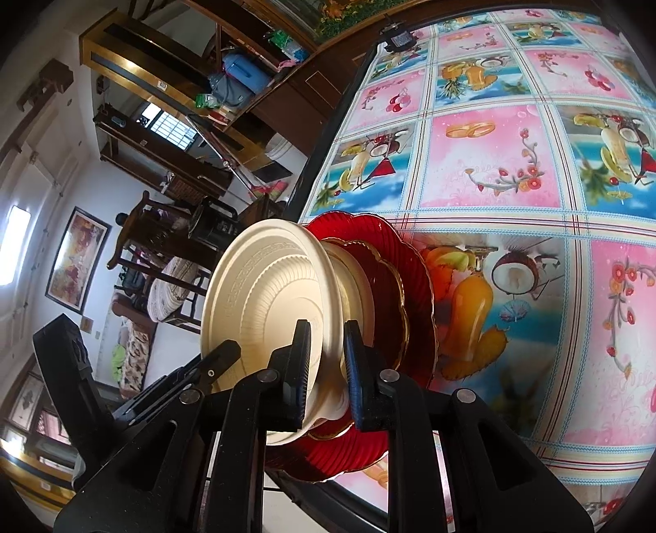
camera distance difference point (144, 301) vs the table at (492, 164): 3198 millimetres
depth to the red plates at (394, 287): 149 millimetres
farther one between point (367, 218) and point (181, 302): Point (181, 302)
